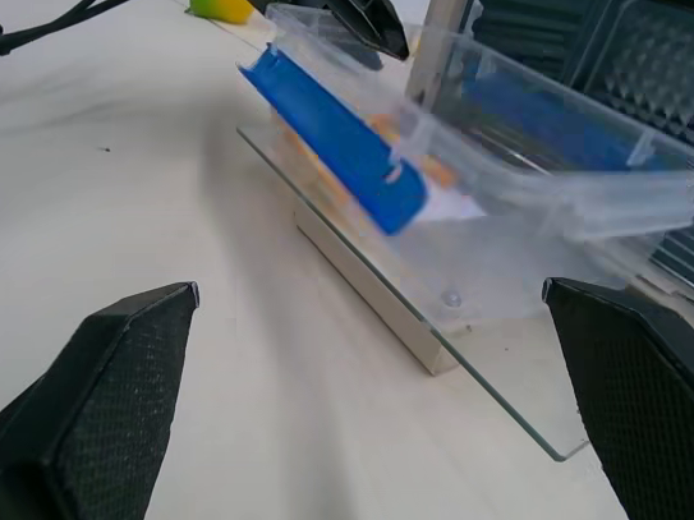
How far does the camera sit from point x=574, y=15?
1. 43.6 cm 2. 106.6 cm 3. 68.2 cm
1
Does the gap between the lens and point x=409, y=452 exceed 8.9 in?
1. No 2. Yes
1
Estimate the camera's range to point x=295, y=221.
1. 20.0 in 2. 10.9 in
2
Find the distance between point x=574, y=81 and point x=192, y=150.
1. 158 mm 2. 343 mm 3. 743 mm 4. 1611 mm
2
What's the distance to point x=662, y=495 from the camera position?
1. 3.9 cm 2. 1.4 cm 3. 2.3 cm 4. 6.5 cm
4
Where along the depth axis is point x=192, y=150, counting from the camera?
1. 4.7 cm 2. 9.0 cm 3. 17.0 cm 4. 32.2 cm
4
